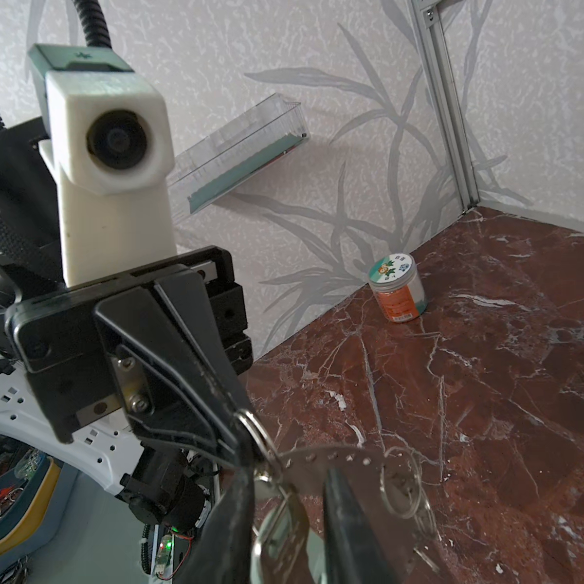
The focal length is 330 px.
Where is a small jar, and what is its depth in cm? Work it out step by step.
Pixel: (394, 282)
Endpoints: (376, 299), (419, 278)
Apparent span = √((419 - 376)² + (299 - 278)²) = 48 px
True span ≈ 7.8 cm
Depth = focal length × true span / apparent span = 330 × 7.8 / 48 = 53.6 cm
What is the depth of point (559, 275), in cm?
49.7
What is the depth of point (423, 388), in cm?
48.1
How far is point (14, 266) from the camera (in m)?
0.211
